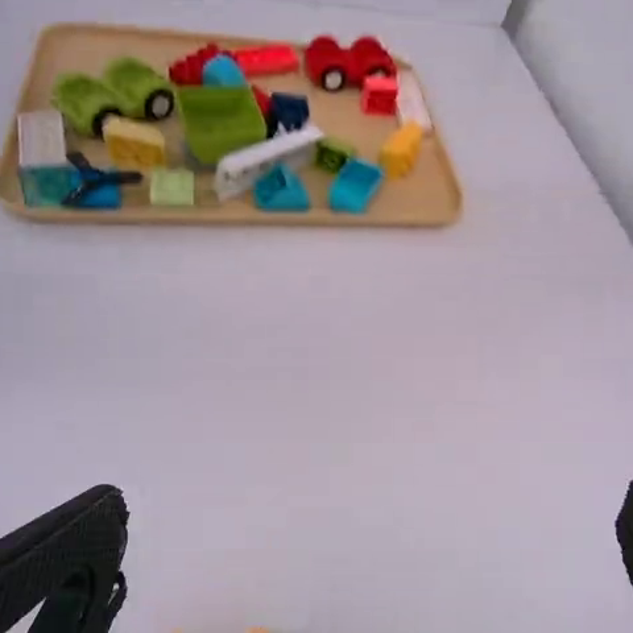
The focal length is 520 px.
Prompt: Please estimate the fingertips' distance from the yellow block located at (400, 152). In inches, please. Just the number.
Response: 16.3

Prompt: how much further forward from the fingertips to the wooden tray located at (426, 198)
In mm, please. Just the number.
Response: 415

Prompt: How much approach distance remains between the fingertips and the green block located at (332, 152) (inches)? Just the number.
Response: 16.0

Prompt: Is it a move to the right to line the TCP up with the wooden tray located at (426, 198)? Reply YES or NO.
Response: YES

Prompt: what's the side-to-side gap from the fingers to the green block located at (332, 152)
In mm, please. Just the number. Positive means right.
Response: -39

